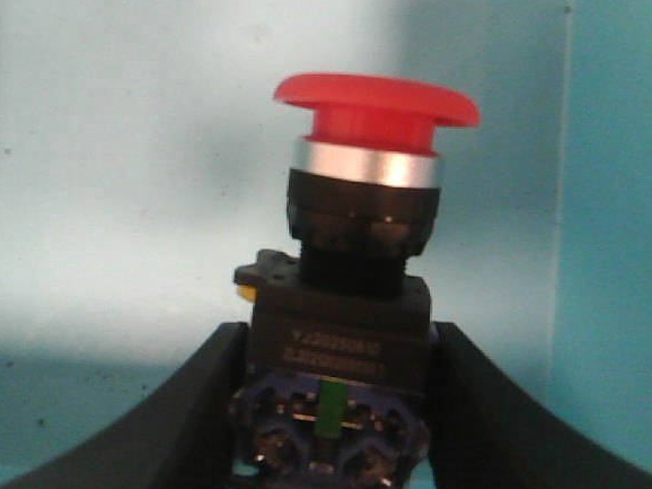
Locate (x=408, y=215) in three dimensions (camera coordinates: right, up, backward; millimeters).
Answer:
(14, 5, -93)

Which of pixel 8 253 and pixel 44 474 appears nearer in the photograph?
pixel 44 474

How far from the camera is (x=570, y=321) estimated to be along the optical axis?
18.7 centimetres

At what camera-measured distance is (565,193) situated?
0.19m

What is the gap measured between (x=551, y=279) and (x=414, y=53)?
0.314ft

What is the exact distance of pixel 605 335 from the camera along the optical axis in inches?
6.57

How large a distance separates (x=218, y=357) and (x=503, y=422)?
0.05 meters

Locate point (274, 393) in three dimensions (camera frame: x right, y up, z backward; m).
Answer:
(-0.009, -0.026, -0.098)

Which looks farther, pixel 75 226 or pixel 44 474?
pixel 75 226

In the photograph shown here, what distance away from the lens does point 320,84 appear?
9.1 centimetres

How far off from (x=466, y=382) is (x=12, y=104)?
0.18 meters

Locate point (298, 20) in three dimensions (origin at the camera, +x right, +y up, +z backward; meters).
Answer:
(-0.010, 0.081, -0.199)

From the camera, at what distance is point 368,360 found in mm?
92

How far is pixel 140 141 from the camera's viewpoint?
19.9 centimetres

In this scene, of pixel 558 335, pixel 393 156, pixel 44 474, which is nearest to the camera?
pixel 44 474

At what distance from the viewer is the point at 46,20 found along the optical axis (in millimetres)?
194

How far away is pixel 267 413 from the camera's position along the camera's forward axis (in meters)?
0.10

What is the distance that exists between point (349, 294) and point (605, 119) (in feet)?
0.40

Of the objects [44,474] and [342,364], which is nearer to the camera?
[44,474]

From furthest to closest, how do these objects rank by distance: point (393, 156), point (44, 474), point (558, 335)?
point (558, 335) > point (393, 156) > point (44, 474)

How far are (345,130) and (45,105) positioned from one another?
0.481 ft

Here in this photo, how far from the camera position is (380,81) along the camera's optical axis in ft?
0.29

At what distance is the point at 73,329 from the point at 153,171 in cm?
6.3
